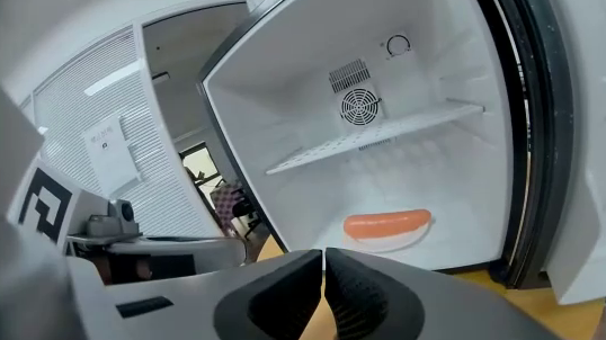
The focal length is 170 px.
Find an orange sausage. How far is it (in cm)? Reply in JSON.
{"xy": [358, 226], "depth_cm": 33.6}
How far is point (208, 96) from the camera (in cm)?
24.7
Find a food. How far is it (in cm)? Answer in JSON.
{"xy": [393, 231], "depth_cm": 30.7}
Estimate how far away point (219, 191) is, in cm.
257.9
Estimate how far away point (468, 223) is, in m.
0.24
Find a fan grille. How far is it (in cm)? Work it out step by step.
Location: (358, 106)
Opposite edges: (341, 106), (377, 106)
Size in pixels = 377 − 341 = 36 px
True size ≈ 8.1 cm
Depth = focal length × true size / size in pixels = 170 × 8.1 / 36 = 38.2 cm
